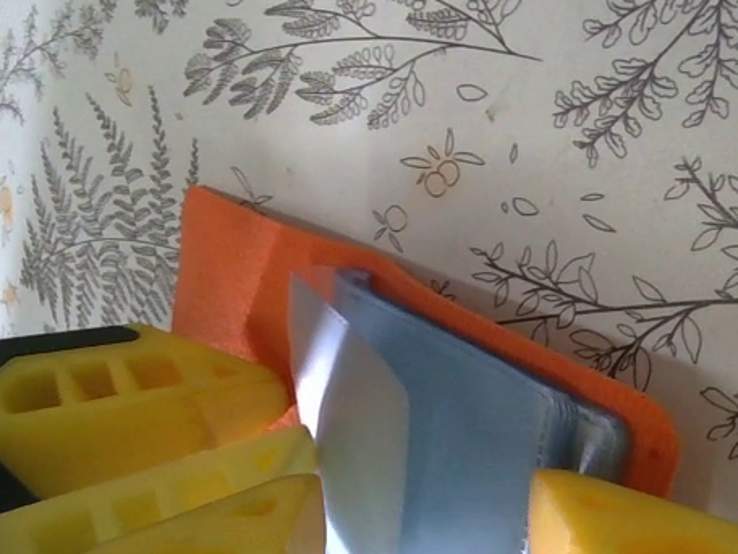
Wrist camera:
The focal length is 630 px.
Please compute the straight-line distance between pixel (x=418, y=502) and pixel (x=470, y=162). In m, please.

~0.065 metres

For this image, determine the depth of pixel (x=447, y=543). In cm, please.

~11.7 centimetres

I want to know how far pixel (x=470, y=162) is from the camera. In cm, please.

~11.7 centimetres

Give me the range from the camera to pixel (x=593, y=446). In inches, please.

~3.7 inches

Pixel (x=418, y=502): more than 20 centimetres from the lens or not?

no

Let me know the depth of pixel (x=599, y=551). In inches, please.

~2.6 inches

